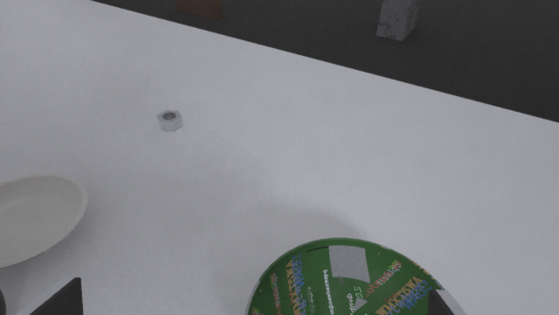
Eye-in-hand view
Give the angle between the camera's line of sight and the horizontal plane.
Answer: Roughly 38 deg
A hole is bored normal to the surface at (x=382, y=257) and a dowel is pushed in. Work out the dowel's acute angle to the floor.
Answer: Roughly 22 deg
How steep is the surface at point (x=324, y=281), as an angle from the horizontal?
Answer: Roughly 57 deg
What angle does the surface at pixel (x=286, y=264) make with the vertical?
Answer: Roughly 21 deg
